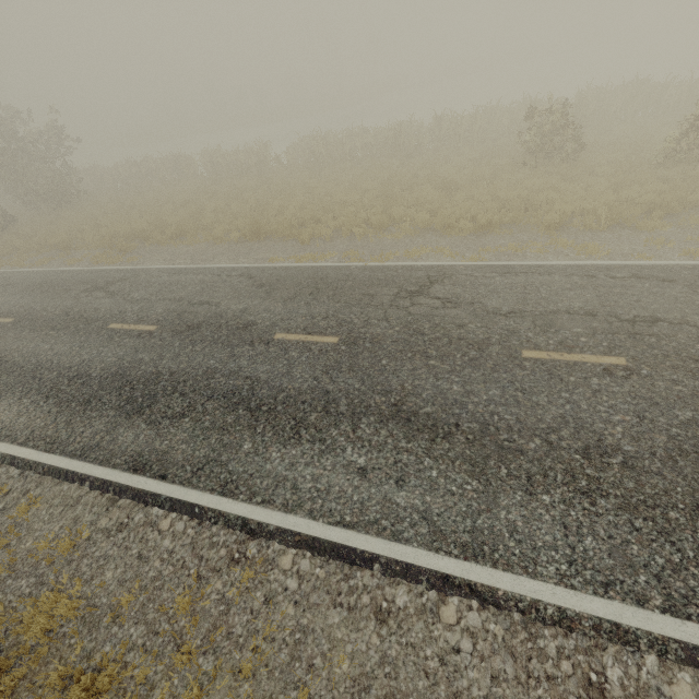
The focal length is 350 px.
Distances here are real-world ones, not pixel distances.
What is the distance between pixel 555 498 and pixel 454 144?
64.5 ft

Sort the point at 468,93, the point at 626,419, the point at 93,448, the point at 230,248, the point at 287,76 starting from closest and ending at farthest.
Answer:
the point at 626,419
the point at 93,448
the point at 230,248
the point at 468,93
the point at 287,76

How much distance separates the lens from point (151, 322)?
9.18m

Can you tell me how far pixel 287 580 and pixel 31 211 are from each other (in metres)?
30.8

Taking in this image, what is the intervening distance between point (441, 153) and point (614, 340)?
1564 centimetres

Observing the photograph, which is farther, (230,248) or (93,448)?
(230,248)

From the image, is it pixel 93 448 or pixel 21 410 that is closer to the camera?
pixel 93 448

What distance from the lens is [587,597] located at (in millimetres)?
3533

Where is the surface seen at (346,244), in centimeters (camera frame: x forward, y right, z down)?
(1178, -9, -355)

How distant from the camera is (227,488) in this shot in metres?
5.15

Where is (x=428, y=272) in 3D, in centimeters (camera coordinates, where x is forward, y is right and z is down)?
(902, 204, -199)

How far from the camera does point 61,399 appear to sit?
7.38 meters

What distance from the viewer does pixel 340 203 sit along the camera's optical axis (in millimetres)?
15109

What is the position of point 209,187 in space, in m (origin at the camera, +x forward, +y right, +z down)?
(21.11, -8.48, -9.80)

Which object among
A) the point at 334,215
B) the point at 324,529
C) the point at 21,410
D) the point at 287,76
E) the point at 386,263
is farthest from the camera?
the point at 287,76

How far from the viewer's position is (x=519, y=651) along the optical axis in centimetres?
341

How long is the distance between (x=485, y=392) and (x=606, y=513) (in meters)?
2.13

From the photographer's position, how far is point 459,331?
6867mm

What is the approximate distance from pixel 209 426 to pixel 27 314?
9.34m

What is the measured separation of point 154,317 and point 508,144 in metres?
17.8

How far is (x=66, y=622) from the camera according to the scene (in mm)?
4297

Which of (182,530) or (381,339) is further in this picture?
(381,339)

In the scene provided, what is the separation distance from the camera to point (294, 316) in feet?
27.2
